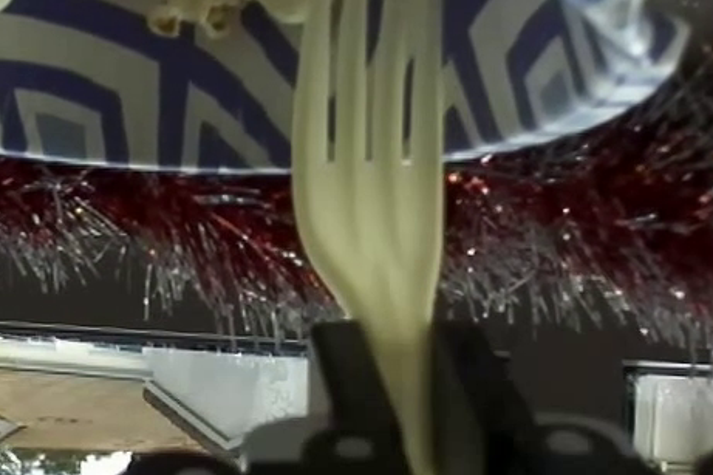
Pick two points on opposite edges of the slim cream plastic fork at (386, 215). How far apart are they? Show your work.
Actual size ≈ 2.3 cm
Edges: (296, 215), (443, 215)
Size in pixels = 443 − 296 = 147 px
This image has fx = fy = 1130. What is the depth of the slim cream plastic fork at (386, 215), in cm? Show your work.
Distance = focal length × actual size / size in pixels = 1130 × 2.3 / 147 = 17.7 cm
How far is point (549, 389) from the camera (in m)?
0.460
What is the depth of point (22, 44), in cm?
21.9
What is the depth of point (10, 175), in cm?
32.0
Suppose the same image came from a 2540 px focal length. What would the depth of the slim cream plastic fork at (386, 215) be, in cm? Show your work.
Distance = focal length × actual size / size in pixels = 2540 × 2.3 / 147 = 39.7 cm
